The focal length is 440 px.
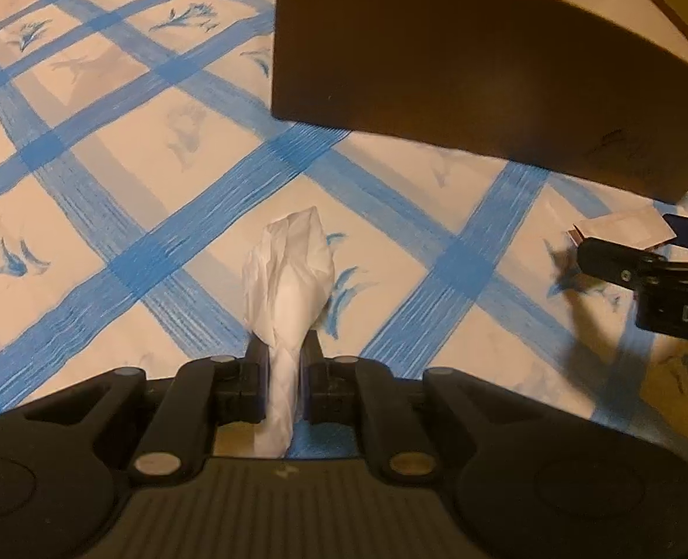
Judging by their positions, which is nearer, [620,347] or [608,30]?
[608,30]

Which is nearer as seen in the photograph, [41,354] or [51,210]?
[41,354]

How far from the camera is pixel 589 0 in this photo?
350 millimetres

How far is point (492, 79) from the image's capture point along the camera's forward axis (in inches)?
8.42

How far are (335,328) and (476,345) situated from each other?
0.227ft

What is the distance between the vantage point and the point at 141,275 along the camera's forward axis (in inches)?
7.45

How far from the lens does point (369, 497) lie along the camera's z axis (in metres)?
0.06

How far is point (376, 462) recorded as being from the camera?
0.07 m

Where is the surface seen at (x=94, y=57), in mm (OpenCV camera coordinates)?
(-188, -168, 260)

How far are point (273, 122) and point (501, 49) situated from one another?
5.56 inches

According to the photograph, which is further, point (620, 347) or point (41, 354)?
point (620, 347)

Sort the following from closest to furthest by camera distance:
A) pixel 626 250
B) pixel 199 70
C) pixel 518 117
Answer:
pixel 626 250, pixel 518 117, pixel 199 70

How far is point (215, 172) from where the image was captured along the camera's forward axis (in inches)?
8.86

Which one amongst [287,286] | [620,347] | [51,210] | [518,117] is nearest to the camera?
[287,286]

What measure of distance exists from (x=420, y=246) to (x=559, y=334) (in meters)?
0.09

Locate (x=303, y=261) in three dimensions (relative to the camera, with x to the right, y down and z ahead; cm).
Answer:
(-1.5, -0.7, 15.8)

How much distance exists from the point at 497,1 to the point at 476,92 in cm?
5.9

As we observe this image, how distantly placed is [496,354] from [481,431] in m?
0.14

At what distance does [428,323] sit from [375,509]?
154 millimetres

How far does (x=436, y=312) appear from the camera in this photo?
0.21m

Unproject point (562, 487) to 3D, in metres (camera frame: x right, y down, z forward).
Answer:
(0.034, 0.032, 0.055)

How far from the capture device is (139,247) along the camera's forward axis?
0.20m

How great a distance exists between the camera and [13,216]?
0.19m
